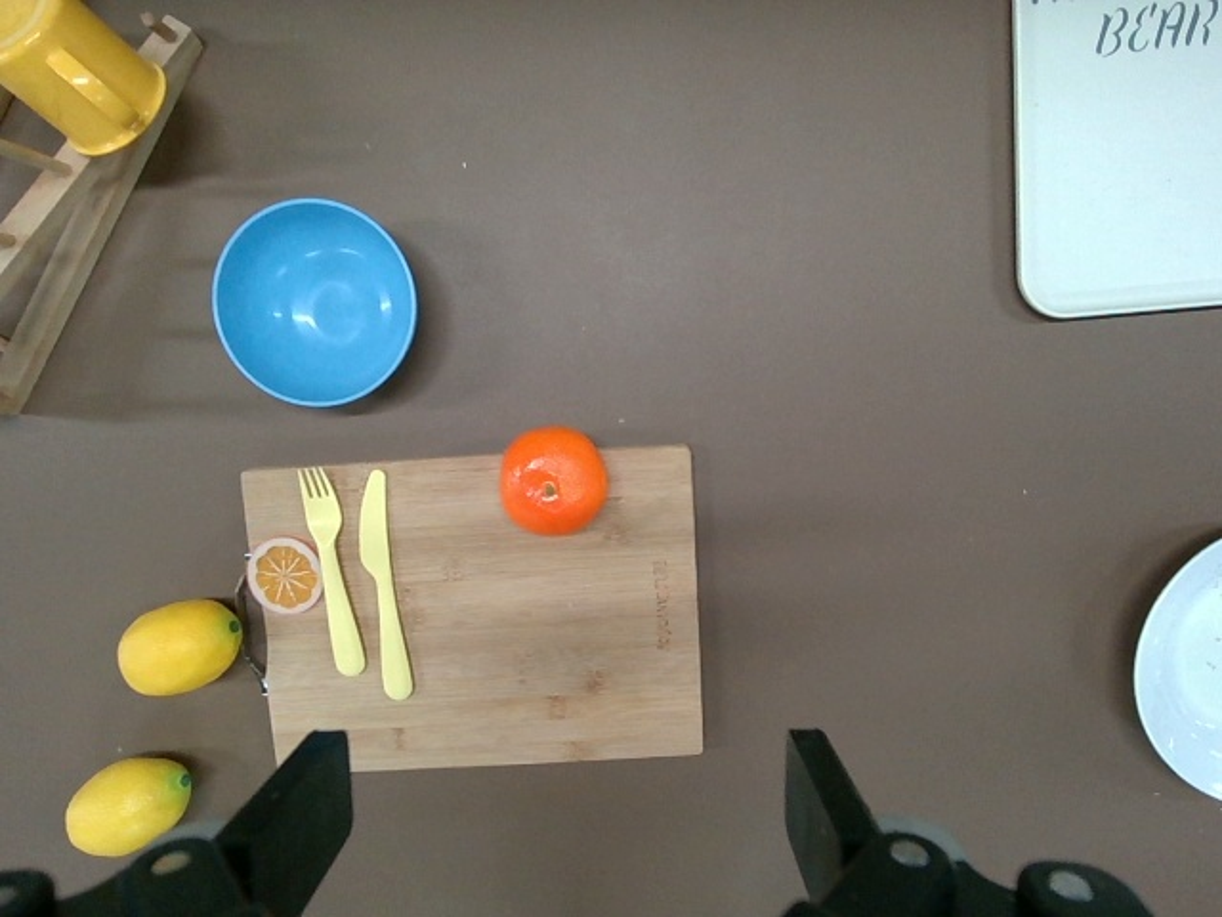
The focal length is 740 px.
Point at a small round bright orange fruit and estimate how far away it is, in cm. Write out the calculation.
Location: (554, 472)
Endpoints: (554, 426), (554, 533)
Apparent size = 533 - 426 = 107 px
Real size ≈ 7.1 cm
Depth = focal length * real size / apparent size = 740 * 7.1 / 107 = 49.1 cm
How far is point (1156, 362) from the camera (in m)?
0.542
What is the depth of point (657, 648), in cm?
55.3
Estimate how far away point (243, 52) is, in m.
0.518
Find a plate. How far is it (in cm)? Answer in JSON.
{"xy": [1177, 673], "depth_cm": 56.4}
